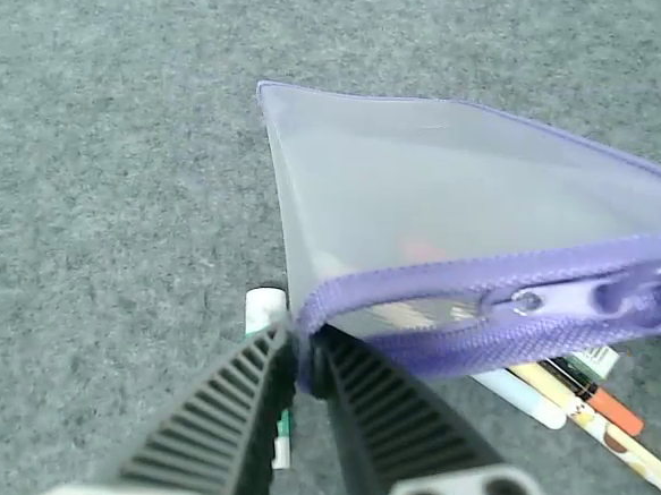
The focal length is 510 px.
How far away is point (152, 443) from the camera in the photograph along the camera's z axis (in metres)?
0.086

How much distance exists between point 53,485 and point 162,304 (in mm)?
91

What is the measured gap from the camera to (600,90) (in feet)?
1.093

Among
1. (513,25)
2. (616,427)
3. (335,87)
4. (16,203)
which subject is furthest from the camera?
(513,25)

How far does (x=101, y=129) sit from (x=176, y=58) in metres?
0.067

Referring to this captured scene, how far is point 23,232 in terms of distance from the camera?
0.272 m

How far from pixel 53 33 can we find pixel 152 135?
0.341ft

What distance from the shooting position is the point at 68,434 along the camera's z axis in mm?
234

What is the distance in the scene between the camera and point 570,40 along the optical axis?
0.350 m

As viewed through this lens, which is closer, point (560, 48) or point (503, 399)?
point (503, 399)

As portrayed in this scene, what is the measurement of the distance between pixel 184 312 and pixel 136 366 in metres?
0.033

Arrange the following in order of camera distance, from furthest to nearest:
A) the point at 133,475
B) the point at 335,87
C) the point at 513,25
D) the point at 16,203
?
the point at 513,25
the point at 335,87
the point at 16,203
the point at 133,475

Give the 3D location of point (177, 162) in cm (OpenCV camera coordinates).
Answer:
(-8.8, -4.9, 29.4)

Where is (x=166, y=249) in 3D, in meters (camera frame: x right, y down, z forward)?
(-0.087, 0.001, 0.272)

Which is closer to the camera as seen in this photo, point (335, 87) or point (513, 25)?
point (335, 87)

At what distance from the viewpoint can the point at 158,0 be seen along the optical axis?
1.127ft

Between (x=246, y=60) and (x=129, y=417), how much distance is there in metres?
0.220

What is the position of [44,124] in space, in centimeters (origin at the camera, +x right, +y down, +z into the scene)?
(-16.6, -7.2, 30.0)

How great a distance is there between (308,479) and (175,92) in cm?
23.2

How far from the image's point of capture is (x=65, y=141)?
296 mm

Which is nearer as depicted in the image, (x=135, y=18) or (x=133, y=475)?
(x=133, y=475)

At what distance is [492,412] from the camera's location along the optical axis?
248 millimetres

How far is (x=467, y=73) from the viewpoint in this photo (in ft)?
1.092
